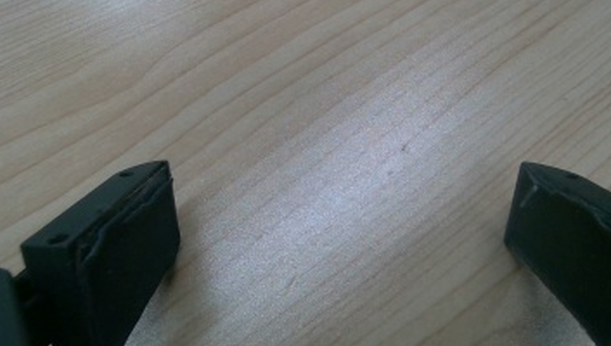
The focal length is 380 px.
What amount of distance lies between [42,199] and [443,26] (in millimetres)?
141

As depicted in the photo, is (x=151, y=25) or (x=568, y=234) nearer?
(x=568, y=234)

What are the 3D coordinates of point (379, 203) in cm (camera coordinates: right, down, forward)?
(2.1, 0.9, 10.7)

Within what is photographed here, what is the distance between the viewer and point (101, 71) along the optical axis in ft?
0.419

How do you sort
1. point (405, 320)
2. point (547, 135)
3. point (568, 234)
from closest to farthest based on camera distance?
point (568, 234) → point (405, 320) → point (547, 135)

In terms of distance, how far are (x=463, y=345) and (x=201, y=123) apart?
0.317ft

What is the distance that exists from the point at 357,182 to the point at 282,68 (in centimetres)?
4.8

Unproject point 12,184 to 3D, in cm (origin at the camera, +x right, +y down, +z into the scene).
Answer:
(-8.5, 0.3, 11.1)

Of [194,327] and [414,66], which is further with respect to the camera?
[414,66]

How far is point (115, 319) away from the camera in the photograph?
6.7cm

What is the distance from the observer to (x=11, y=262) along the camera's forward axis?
10.1 centimetres

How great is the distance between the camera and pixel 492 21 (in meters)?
0.136

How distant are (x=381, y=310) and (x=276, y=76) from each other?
0.262 ft

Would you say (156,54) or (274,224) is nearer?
(274,224)

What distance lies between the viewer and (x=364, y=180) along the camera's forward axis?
0.110m

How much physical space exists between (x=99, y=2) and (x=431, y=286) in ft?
0.490

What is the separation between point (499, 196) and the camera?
0.353ft

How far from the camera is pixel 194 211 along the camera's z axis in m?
0.107

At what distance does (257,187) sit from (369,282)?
0.041 metres

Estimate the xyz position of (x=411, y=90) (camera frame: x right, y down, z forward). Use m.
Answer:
(0.035, -0.027, 0.123)

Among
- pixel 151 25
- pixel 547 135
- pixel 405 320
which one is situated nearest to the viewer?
pixel 405 320

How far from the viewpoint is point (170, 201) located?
8.8 centimetres

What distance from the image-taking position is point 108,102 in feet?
0.402
